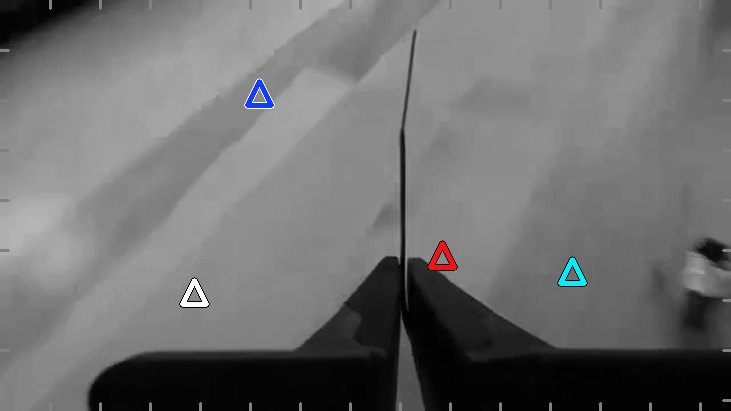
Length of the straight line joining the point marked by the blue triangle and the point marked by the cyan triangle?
About 5.9 in
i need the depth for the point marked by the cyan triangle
About 5.0 in
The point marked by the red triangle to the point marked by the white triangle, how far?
About 3.3 in
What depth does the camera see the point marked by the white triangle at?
About 4.7 in
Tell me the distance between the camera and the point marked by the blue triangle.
About 6.8 in
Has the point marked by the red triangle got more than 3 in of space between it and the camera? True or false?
True
